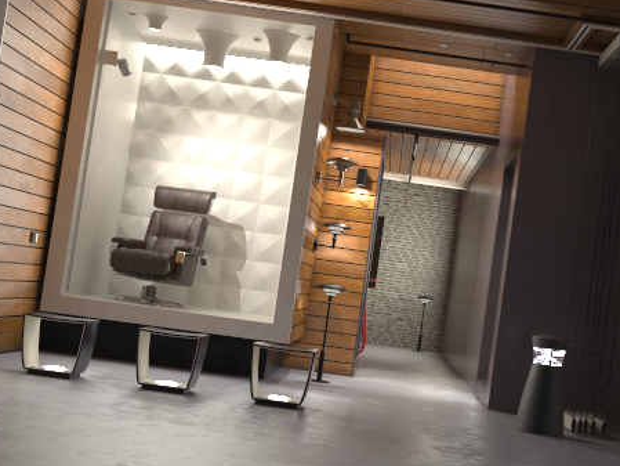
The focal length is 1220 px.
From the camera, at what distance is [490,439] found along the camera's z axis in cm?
781

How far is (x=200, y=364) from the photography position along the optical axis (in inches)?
331

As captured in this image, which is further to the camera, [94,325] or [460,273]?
[460,273]

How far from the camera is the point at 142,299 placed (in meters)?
10.9

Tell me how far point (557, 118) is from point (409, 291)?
31.4ft

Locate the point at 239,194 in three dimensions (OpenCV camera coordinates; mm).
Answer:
(-659, -367, 11718)

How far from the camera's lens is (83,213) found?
412 inches

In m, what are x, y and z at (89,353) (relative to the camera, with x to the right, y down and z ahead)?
(-1.48, 0.81, 8.46)

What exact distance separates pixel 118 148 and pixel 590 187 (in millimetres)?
4384

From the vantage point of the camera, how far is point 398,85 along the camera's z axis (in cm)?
1314

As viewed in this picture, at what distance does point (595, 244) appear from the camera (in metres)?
8.81

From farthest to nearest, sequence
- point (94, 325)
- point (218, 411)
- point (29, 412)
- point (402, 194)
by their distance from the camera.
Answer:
1. point (402, 194)
2. point (94, 325)
3. point (218, 411)
4. point (29, 412)

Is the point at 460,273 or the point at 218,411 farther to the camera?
the point at 460,273

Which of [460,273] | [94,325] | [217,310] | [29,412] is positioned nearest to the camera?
[29,412]

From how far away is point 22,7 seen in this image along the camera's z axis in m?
8.76

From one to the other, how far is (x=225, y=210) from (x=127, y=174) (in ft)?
3.23

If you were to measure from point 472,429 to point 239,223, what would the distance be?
13.5 ft

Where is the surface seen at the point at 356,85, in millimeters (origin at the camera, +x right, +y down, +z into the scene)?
(453, -1420, 11758)

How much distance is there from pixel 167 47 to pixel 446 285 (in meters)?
8.73

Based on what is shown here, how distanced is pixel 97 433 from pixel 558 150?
17.6ft

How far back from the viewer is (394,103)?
43.1 ft

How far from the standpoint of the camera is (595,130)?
9.53 m
